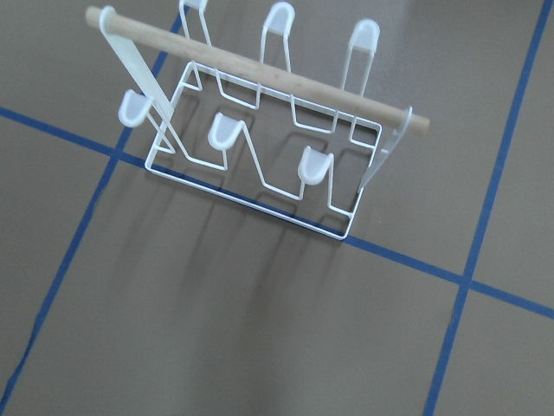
The spot at pixel (78, 326) has a depth from the camera of 42.5 cm.
The spot at pixel (16, 20) sits 50.6 cm from the camera.
The camera sees the spot at pixel (298, 308) at a depth of 42.2 cm.
In the real scene, the spot at pixel (358, 140) and the spot at pixel (7, 396) are separated by 46.3 cm, point to point.
